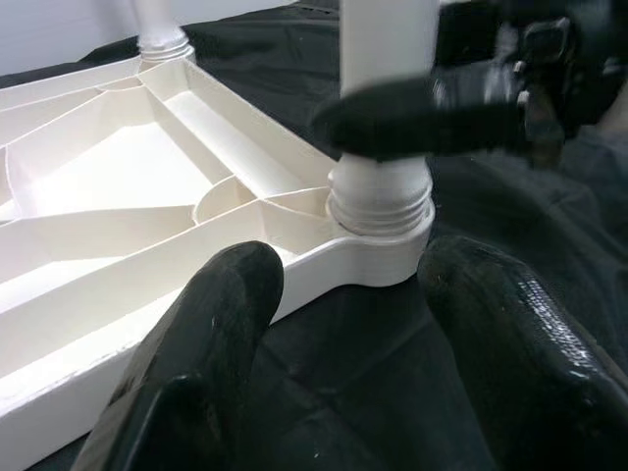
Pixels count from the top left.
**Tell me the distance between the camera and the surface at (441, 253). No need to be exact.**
3 in

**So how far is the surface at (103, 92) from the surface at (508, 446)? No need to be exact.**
10 in

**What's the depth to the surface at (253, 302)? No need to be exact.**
3 in

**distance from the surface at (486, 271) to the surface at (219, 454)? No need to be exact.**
2 in

